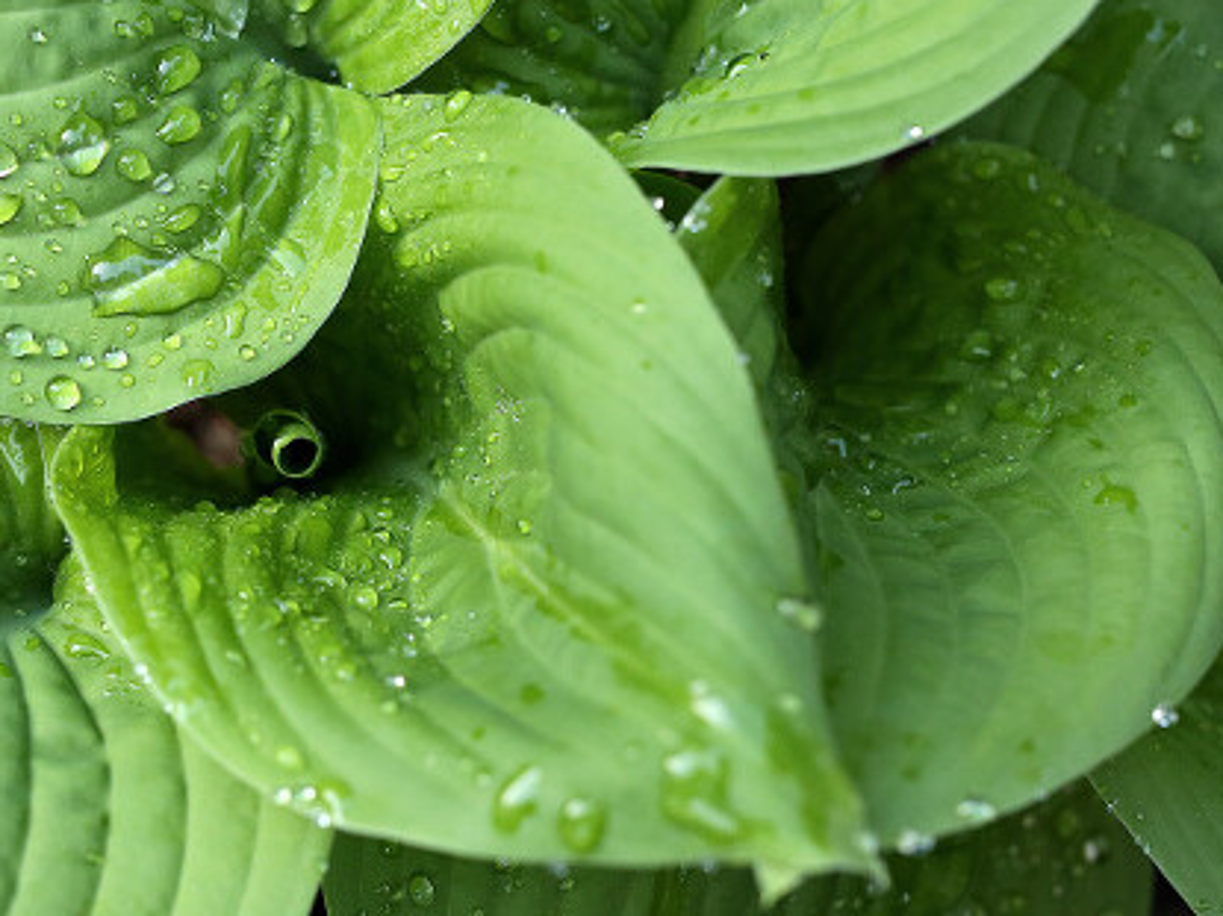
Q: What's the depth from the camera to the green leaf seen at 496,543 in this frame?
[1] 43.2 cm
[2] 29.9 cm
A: [1]
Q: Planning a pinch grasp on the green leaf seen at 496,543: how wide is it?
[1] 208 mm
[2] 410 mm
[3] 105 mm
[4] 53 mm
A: [3]
